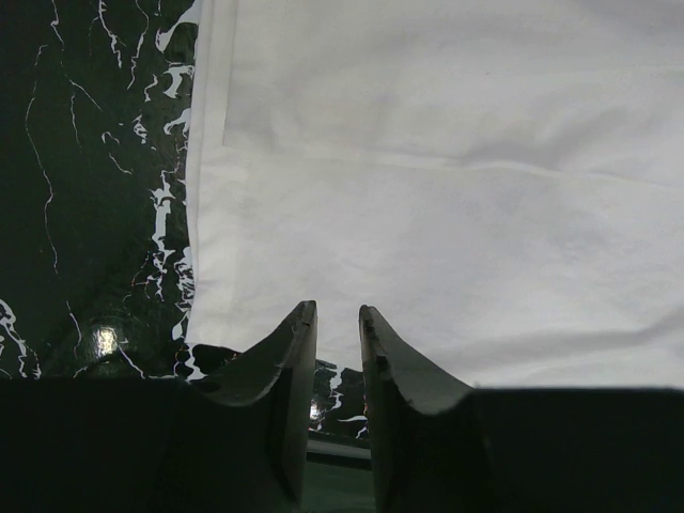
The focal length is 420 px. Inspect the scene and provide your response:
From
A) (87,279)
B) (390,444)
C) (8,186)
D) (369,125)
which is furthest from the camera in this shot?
(87,279)

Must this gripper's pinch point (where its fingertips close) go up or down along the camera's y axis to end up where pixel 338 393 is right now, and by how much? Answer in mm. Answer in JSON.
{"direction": "down", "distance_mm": 81}

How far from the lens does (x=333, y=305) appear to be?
260 mm

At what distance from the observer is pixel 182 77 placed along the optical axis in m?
0.190

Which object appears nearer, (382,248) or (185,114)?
(185,114)

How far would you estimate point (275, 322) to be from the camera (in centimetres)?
26.9

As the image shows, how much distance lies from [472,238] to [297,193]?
9.9 centimetres

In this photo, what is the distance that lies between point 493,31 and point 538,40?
0.77 inches

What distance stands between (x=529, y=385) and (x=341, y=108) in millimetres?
225

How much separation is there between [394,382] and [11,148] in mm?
234

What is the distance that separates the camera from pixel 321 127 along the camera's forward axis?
19.7cm

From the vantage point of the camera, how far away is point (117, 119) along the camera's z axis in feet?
0.657

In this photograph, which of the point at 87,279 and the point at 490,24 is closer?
the point at 490,24

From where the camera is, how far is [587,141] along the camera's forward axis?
198 mm

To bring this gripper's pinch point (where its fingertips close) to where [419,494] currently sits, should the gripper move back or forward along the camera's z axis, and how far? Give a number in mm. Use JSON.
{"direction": "back", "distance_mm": 90}

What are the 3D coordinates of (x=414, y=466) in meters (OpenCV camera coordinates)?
(0.010, 0.028, 0.057)

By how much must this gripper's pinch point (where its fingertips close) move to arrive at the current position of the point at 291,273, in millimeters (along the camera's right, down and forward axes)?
(-29, -12, 98)

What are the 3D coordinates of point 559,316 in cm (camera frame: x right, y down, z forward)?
(13.5, 3.5, 25.9)

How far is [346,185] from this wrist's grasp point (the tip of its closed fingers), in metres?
0.087

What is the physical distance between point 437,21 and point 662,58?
0.321 feet

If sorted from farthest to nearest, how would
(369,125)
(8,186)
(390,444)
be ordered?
(8,186) > (369,125) > (390,444)

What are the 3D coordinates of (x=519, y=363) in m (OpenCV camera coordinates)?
(0.119, 0.070, 0.281)

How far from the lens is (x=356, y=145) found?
202 millimetres

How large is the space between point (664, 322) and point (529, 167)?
0.149 m

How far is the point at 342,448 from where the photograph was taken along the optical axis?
353 mm

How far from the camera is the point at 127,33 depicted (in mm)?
180

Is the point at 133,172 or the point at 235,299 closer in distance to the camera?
the point at 133,172
